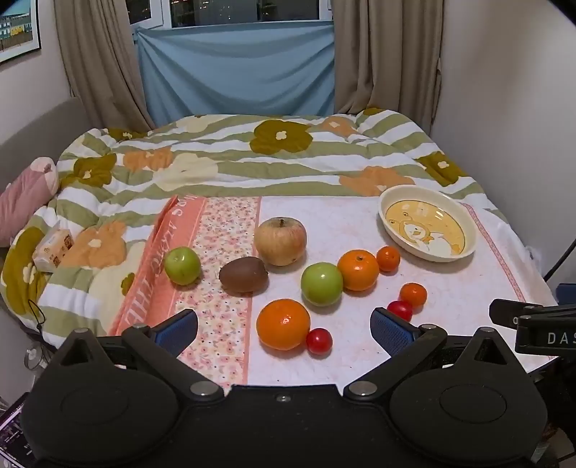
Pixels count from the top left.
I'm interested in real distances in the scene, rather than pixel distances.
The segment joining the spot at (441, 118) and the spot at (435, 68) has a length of 0.309 metres.
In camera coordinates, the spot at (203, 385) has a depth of 0.062 metres.
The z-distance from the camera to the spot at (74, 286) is 0.569 metres.
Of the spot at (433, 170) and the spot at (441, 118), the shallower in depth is the spot at (433, 170).
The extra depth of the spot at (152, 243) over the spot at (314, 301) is 0.053 metres.
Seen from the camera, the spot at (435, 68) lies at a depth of 1.069 metres.
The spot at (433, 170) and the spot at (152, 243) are 1.033 metres apart.
